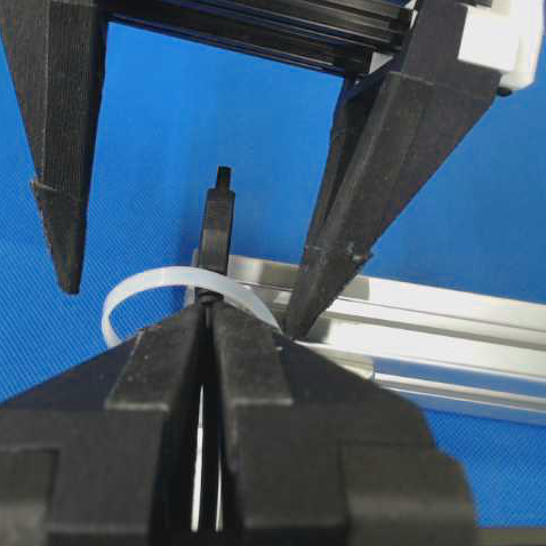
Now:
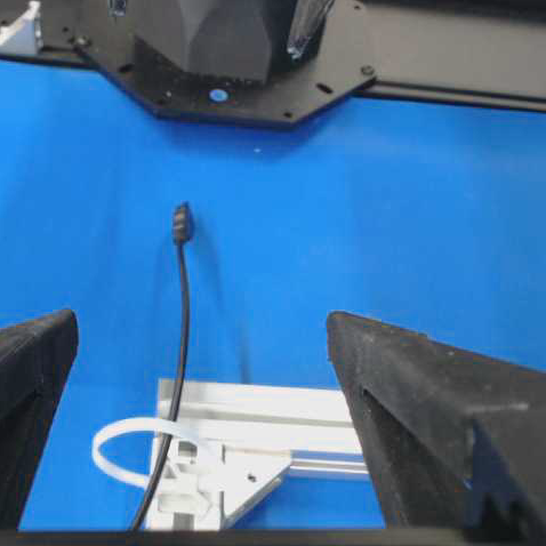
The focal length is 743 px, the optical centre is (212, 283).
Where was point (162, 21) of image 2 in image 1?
out of view
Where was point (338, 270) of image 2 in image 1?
hidden
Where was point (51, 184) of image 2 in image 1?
hidden
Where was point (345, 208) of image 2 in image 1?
hidden
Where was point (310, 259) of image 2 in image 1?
hidden
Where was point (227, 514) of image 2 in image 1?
hidden
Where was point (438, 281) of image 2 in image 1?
out of view
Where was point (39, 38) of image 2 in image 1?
out of view
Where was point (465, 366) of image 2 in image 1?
on the gripper
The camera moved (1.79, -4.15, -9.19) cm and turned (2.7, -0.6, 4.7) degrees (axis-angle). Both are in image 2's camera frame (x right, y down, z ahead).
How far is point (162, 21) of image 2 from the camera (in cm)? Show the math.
Same point in image 1: out of view, so can't triangulate
Depth ≈ 48.3 cm
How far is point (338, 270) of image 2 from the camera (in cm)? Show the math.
Same point in image 1: hidden, so can't triangulate
Depth ≈ 40.7 cm
